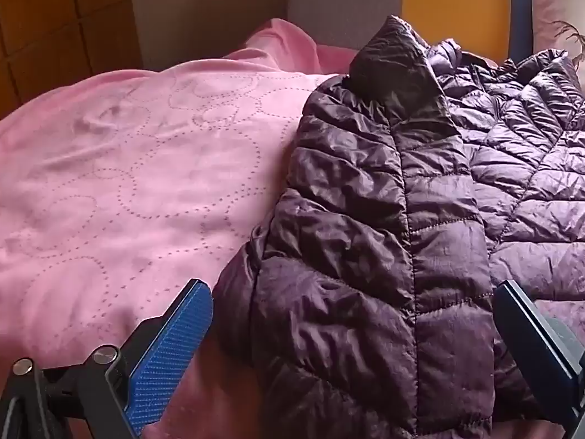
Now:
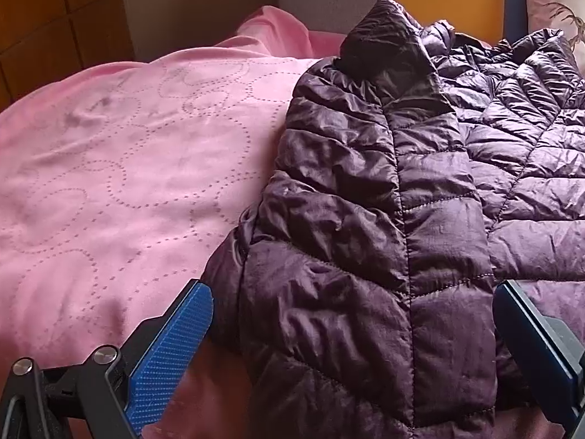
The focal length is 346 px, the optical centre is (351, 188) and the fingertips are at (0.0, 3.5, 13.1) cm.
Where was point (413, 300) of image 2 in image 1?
[418, 317]
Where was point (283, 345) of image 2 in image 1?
[294, 357]
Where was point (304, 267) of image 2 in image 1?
[315, 284]
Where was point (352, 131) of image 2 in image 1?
[361, 152]
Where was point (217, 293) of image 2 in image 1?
[229, 304]
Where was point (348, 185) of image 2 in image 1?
[357, 206]
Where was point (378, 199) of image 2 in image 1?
[386, 220]
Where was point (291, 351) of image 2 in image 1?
[302, 362]
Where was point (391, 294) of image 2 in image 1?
[398, 311]
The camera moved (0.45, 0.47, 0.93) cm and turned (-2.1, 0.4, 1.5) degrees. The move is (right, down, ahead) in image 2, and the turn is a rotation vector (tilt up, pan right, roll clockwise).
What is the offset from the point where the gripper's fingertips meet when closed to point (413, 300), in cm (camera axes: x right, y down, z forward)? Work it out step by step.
Match in image 1: (418, 317)
Lens distortion: small
Without the rotation = (418, 317) rotated by (2.1, -0.4, -1.5) degrees = (418, 301)
Shift in x = 418 − 413 = 5 px, too small to triangulate
Depth ≈ 13.8 cm
Right of the camera ≈ 2.6 cm
Down from the camera ≈ 4.7 cm
Offset = (right, down, depth) − fingertips = (2.6, 4.7, 13.8) − (0.0, 3.5, 13.1) = (2.6, 1.2, 0.7) cm
Between the fingers? maybe
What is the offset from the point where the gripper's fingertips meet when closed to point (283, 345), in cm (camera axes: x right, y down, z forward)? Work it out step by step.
Match in image 1: (294, 357)
Lens distortion: large, but it has little effect on this depth
Without the rotation = (294, 357) rotated by (2.1, -0.4, -1.5) degrees = (297, 343)
Shift in x = 297 − 283 = 14 px
Pixels from centre = 297 − 351 = -54 px
Depth = (focal length × move right − pixels from centre × move ahead) ÷ shift = (346 × 0.45 − (-54) × 0.93) ÷ 14 = (155.7 − (-50.22)) ÷ 14 = 205.92 ÷ 14 = 14.7 cm
Right of the camera ≈ -3.1 cm
Down from the camera ≈ 7.3 cm
Offset = (right, down, depth) − fingertips = (-3.1, 7.3, 14.7) − (0.0, 3.5, 13.1) = (-3.1, 3.8, 1.6) cm
Between the fingers? no
